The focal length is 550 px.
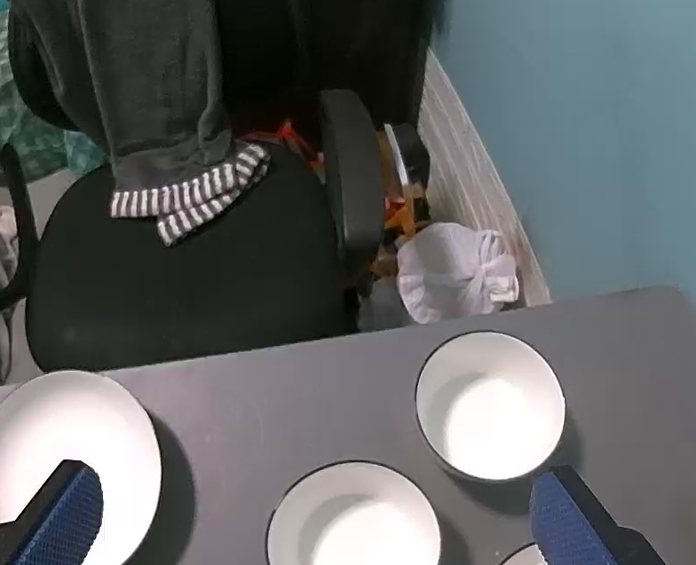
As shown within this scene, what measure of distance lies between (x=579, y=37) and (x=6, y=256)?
4.609 ft

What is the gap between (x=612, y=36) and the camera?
0.521 m

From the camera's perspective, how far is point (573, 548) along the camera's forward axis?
86 millimetres

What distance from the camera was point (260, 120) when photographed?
879 mm

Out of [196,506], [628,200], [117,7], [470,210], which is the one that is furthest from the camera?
[470,210]

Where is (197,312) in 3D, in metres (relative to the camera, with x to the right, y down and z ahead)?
(-0.205, 0.040, 0.726)

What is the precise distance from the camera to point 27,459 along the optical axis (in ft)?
1.246

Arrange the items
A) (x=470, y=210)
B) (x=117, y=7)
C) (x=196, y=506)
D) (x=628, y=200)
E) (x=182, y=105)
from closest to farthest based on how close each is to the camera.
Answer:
(x=196, y=506) → (x=628, y=200) → (x=117, y=7) → (x=182, y=105) → (x=470, y=210)

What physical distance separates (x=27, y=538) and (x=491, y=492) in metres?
0.381

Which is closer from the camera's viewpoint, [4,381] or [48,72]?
[48,72]

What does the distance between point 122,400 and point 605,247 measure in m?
0.576

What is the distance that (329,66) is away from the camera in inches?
44.37

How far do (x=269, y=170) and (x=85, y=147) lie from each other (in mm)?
807

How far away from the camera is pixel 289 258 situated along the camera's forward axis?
769 millimetres

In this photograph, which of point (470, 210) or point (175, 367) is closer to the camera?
point (175, 367)

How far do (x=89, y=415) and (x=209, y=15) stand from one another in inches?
22.26

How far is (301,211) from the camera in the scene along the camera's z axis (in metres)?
0.809

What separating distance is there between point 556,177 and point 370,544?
571mm

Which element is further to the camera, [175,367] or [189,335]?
[189,335]

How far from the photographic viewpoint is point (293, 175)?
0.845 metres

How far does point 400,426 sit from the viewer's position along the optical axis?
42.2cm

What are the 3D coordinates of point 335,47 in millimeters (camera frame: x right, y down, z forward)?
(-22, -499, 1085)

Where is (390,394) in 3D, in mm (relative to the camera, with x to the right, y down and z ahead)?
(35, 90, 436)
